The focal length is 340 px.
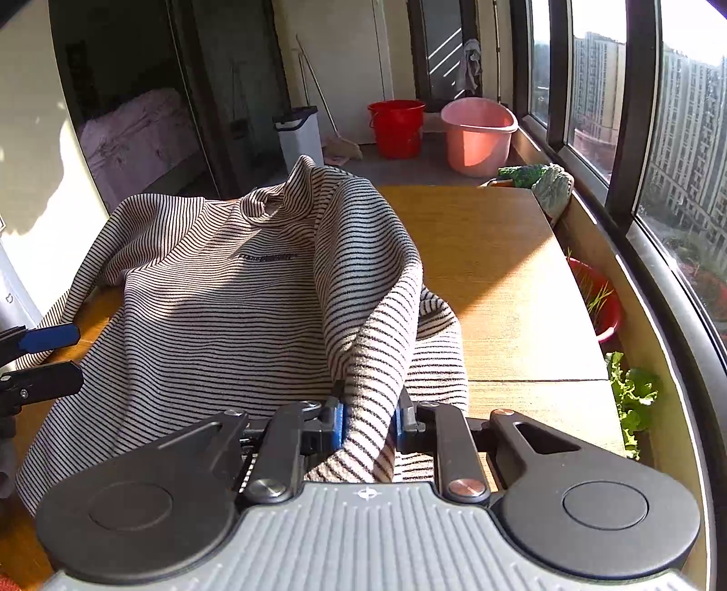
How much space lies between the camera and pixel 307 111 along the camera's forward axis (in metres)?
1.65

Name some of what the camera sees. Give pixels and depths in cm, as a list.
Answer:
- wooden desk [500, 282]: 25.1 cm
- white bin [300, 134]: 165.3 cm
- pink basin [477, 134]: 145.2 cm
- red bucket [398, 127]: 175.7 cm

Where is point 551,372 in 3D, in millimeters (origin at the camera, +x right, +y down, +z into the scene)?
(112, 39, 186)

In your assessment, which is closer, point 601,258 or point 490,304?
point 490,304

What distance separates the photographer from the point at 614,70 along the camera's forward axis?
2.332 feet

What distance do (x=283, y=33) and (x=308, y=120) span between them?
0.79 metres

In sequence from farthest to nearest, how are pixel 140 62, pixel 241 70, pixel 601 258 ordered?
pixel 241 70
pixel 140 62
pixel 601 258

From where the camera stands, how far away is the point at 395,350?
124mm

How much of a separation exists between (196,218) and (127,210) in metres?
0.09

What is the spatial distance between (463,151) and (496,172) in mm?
213

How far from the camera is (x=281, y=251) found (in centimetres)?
29.6

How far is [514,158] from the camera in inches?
64.11

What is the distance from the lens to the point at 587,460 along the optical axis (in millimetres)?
57

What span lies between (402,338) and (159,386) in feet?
0.62

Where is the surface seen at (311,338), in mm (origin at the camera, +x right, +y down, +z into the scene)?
(-35, 17, 197)

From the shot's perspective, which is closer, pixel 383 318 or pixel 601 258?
pixel 383 318

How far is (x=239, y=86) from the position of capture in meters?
1.78

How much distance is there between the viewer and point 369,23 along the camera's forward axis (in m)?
1.57
